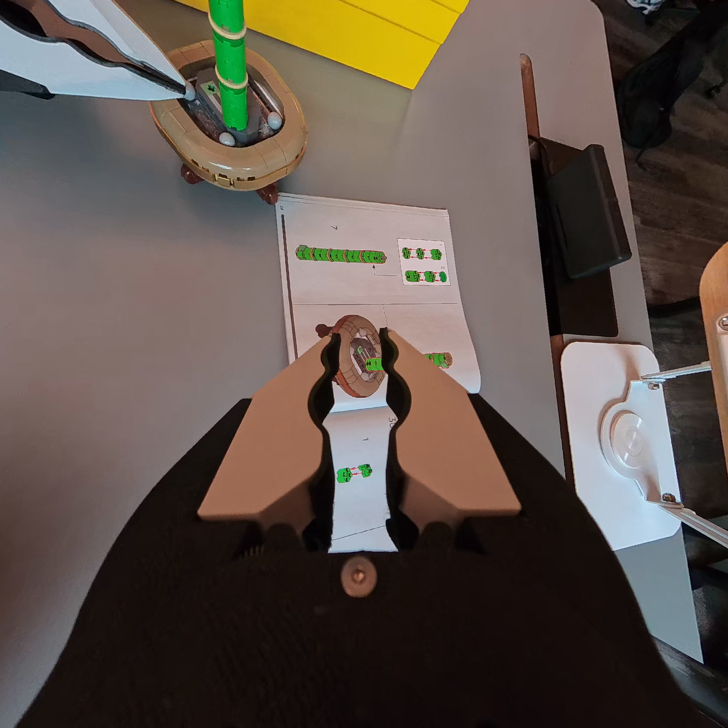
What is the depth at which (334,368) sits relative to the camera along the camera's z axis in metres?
0.134

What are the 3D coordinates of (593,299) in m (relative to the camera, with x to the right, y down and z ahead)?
(0.284, -0.080, 0.378)

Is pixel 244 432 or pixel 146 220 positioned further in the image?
pixel 146 220

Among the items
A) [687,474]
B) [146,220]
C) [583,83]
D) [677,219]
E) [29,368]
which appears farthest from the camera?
[677,219]

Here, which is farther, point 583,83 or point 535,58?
point 583,83

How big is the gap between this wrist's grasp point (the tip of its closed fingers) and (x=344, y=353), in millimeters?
105

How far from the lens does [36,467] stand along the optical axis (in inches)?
7.56

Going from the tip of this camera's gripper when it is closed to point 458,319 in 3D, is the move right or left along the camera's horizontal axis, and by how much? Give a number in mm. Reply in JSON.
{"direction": "right", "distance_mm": 95}

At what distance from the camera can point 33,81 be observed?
158 mm

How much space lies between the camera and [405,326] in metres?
0.284

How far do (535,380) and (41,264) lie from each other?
16.98 inches

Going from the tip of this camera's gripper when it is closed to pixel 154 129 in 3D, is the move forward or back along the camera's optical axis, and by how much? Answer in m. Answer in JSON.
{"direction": "forward", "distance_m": 0.089}

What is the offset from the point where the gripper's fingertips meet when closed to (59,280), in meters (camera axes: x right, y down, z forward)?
(-0.207, -0.044, 0.056)

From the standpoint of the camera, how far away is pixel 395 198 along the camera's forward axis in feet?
1.005

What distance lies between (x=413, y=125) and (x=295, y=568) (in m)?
0.403

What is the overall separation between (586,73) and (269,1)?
45.2 cm

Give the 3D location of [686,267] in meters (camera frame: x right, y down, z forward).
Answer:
(1.808, -0.542, 1.710)

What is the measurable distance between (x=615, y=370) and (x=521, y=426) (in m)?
0.159

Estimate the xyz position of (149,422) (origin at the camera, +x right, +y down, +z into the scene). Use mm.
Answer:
(-151, 41, 215)

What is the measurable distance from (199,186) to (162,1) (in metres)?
0.167

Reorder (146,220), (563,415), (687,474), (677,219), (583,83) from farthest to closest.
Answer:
(677,219) > (687,474) > (583,83) > (563,415) > (146,220)

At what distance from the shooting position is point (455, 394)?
0.096m

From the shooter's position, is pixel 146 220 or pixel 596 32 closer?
pixel 146 220

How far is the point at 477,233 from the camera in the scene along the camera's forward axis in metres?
0.334

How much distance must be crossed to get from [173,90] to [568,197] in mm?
389

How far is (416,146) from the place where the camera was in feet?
1.061

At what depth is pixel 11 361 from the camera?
0.641ft
